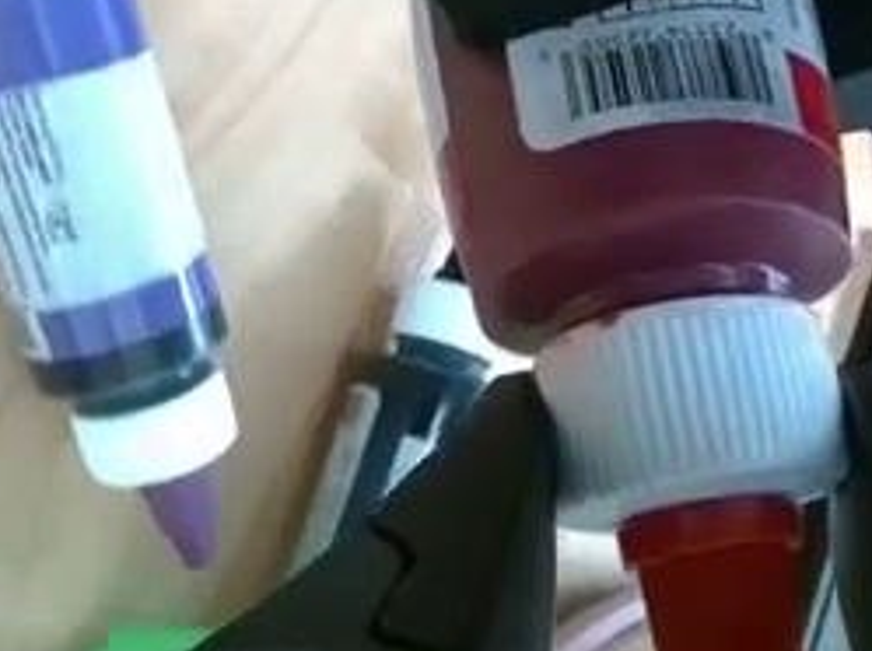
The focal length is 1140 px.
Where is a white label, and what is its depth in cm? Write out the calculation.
Location: (64, 145)
Endpoints: (44, 85), (111, 295)
Apparent size = sqrt((111 - 44)^2 + (295 - 85)^2) = 220 px
True size: about 3.6 cm
Distance = focal length * true size / apparent size = 1140 * 3.6 / 220 = 18.7 cm
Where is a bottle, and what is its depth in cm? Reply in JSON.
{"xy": [40, 75], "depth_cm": 17.8}
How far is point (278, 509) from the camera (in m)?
0.257
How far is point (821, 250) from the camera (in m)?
0.094
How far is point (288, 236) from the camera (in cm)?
25.6
